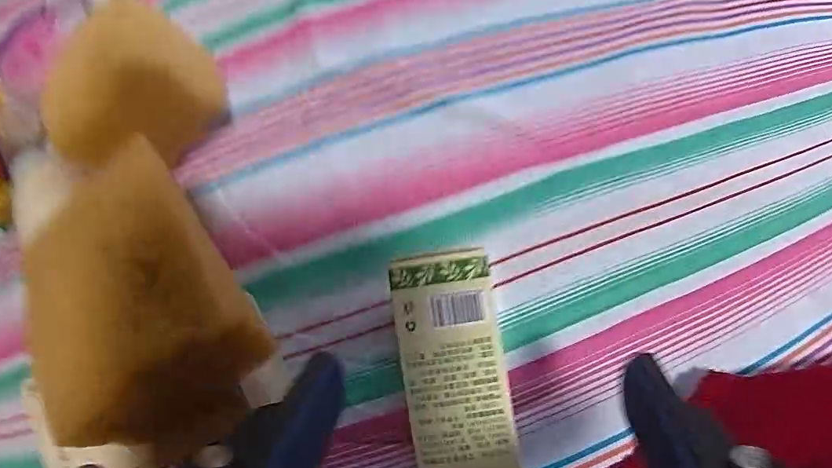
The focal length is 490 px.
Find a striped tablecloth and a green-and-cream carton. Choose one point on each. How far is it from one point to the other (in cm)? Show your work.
Striped tablecloth: at (563, 34), depth ~ 21.6 cm
Green-and-cream carton: at (457, 371), depth ~ 14.3 cm
Gap across the image ~ 14.4 cm
Depth gap = 21.6 - 14.3 = 7.3 cm
Distance = sqrt(gap across the image**2 + depth gap**2) = sqrt(14.4**2 + 7.3**2) = 16.1 cm
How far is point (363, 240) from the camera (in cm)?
18.5
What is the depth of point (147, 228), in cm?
10.5
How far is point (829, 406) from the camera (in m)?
0.149
